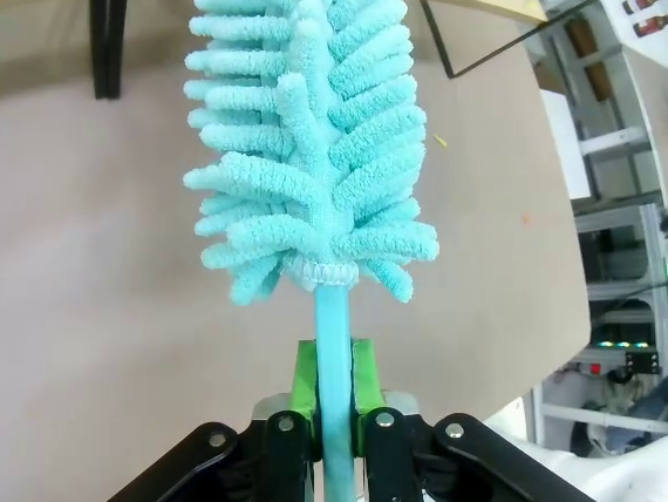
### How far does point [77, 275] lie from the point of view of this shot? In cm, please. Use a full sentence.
The image puts point [77, 275] at a depth of 29.8 cm.

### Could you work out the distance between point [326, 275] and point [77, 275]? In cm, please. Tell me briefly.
Straight-line distance, point [326, 275] to point [77, 275]: 27.7 cm.

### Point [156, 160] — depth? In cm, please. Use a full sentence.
Judging by eye, point [156, 160] is 33.5 cm from the camera.

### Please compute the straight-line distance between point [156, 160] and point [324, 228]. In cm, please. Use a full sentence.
As the crow flies, point [156, 160] to point [324, 228] is 28.1 cm.

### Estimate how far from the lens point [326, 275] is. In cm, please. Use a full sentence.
Point [326, 275] has a depth from the camera of 10.9 cm.

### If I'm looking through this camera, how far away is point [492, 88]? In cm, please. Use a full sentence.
The range from the camera to point [492, 88] is 54.0 cm.

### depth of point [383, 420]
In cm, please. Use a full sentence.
The range from the camera to point [383, 420] is 10.4 cm.

